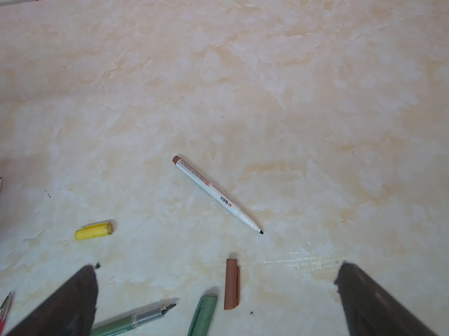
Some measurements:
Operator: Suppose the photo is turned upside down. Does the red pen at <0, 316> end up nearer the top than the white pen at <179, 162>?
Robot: yes
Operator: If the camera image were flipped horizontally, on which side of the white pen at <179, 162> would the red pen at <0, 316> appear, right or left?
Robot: right
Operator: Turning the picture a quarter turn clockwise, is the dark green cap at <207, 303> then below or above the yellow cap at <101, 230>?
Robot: below
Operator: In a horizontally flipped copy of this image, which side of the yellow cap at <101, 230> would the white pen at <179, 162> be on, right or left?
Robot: left
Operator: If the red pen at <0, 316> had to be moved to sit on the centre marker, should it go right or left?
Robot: right
